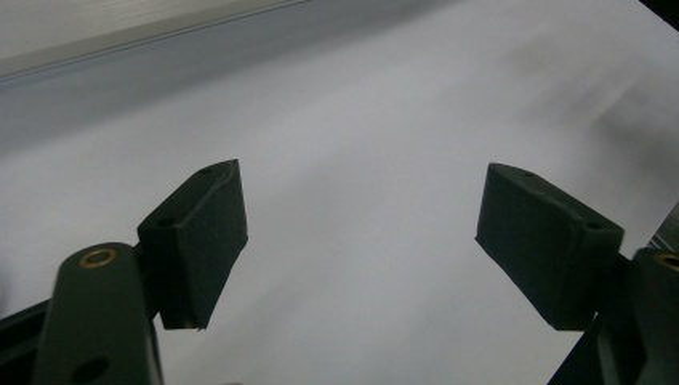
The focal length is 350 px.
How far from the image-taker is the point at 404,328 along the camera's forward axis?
18.0cm

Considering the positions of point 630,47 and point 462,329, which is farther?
point 630,47

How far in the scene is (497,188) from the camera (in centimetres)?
9.8

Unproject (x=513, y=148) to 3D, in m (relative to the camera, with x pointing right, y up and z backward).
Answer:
(0.131, 0.034, -0.262)

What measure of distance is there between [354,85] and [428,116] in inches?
2.28

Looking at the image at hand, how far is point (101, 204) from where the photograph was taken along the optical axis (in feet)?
0.553

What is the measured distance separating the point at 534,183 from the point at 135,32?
0.225m

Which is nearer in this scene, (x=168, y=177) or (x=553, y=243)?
(x=553, y=243)

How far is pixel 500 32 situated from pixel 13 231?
1.251 ft

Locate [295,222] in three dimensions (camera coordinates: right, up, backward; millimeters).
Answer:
(-24, -16, -191)

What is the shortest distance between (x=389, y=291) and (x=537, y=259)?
0.365ft

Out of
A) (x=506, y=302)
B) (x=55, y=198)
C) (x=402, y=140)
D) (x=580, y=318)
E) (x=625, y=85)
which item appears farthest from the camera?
(x=625, y=85)

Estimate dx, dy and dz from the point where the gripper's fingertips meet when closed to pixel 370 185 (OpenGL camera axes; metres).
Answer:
(0.014, 0.000, -0.106)

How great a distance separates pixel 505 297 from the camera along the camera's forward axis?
204 mm

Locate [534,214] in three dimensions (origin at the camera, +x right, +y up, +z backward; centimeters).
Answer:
(4.8, -0.5, -8.5)

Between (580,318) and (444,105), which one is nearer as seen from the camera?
(580,318)

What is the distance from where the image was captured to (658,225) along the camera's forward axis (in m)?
0.266

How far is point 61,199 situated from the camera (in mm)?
165

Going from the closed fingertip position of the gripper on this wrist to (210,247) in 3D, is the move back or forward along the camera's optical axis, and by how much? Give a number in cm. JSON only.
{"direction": "back", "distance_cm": 2.5}

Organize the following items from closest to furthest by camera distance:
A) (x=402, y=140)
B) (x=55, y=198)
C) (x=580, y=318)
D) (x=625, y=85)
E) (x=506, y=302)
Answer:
1. (x=580, y=318)
2. (x=55, y=198)
3. (x=506, y=302)
4. (x=402, y=140)
5. (x=625, y=85)

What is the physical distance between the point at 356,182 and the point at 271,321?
9.3cm

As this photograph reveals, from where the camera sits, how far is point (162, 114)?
19.8 cm

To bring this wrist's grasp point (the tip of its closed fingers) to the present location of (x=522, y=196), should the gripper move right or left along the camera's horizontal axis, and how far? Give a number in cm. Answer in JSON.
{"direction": "right", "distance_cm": 4.2}

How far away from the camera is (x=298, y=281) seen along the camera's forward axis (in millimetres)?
177

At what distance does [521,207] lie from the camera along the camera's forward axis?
89 millimetres

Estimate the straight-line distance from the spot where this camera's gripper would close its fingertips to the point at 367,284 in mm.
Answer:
95

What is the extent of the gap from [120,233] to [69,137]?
0.202ft
